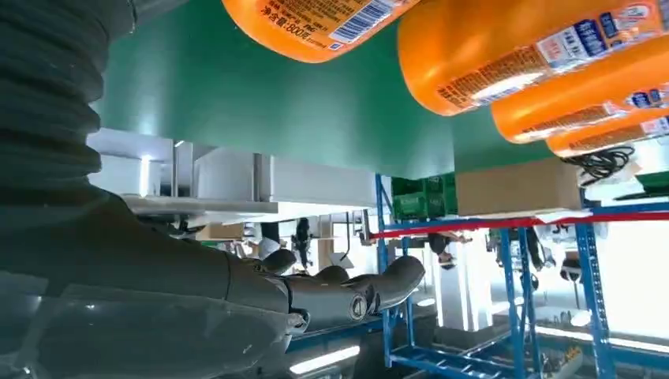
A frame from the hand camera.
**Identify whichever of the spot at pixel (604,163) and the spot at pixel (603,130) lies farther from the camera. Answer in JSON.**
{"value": "spot at pixel (604,163)"}

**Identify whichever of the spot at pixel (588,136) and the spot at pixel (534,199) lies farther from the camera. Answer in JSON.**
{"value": "spot at pixel (534,199)"}

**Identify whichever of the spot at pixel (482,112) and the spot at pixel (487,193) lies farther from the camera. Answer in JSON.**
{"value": "spot at pixel (487,193)"}

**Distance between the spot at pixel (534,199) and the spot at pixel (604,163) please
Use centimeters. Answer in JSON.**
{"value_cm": 14.8}

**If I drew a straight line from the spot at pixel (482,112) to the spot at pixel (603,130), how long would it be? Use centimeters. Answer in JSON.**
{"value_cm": 14.7}

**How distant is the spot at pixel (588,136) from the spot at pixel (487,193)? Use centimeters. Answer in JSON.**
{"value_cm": 45.2}

